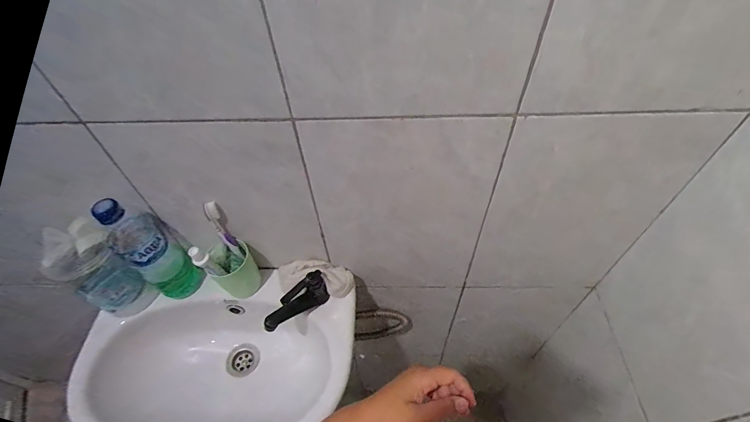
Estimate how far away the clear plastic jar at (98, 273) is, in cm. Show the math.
Edges: (42, 230), (156, 298)
Actual span ≈ 21.3 cm
Span in the image = √((156 − 42)² + (298 − 230)²) = 133 px
Focal length ≈ 360 px
Distance from the camera = focal length × actual span / span in the image = 360 × 21.3 / 133 = 57.7 cm
